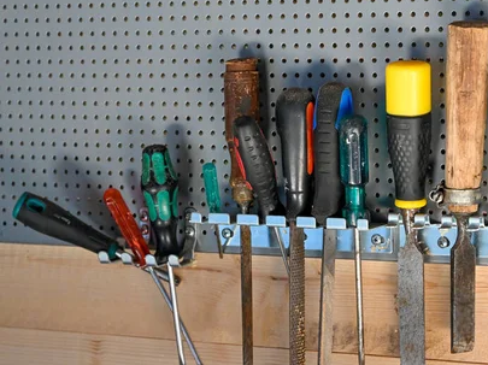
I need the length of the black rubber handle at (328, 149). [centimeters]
12.1 cm.

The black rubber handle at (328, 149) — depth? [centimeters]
Looks like 134.2 cm.

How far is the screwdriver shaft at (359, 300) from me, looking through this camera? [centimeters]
The depth is 138.5 cm.

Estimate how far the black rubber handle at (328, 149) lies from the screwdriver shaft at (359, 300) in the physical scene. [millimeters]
Straight line: 140 mm.

